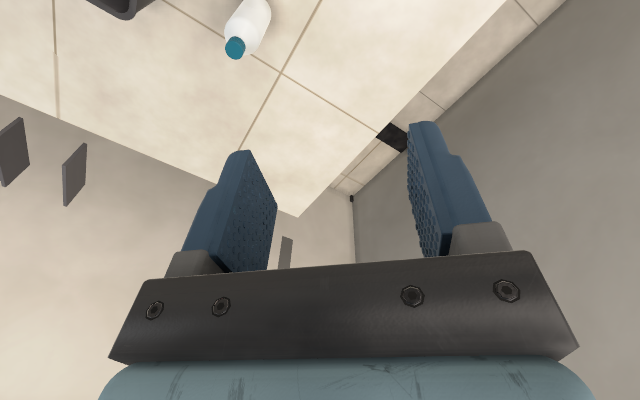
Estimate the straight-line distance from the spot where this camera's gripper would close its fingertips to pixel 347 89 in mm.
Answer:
627

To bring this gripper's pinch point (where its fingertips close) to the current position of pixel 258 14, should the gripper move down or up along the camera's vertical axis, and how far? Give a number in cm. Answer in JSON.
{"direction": "up", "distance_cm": 31.3}

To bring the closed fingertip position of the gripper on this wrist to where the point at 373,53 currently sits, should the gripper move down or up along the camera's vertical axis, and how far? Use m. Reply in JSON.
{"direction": "up", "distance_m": 0.309}

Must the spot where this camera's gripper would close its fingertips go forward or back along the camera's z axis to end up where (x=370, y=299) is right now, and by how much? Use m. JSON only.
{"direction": "back", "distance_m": 0.069}

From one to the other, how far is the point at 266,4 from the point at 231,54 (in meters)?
0.187

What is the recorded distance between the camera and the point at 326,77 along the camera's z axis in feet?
2.234

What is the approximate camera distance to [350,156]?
33.60 inches

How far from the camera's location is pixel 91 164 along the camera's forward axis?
47.73 inches

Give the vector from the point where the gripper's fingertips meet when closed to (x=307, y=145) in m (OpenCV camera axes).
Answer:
(-0.042, -0.143, 0.698)

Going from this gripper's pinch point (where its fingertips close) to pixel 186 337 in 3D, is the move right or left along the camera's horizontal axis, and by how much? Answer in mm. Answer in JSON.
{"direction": "left", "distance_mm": 36}

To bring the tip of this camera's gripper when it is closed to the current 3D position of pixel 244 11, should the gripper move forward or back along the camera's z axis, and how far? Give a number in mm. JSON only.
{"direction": "forward", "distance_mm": 358}

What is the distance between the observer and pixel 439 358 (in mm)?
54

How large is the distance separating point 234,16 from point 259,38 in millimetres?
49

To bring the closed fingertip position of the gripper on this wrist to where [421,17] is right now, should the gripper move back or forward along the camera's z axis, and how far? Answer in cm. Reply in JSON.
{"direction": "forward", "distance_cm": 45.3}

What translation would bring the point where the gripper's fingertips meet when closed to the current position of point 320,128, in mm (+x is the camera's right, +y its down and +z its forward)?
(-5, -181, 655)

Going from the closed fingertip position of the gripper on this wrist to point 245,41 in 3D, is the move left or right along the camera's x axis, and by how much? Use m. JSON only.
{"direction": "left", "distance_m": 0.127}

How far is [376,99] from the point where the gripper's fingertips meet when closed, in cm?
64.7

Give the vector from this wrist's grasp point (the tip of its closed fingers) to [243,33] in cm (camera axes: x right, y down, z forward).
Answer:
(-12.9, -25.5, 33.6)

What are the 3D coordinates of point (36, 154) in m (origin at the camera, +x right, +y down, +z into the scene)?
(-1.094, -0.176, 1.118)
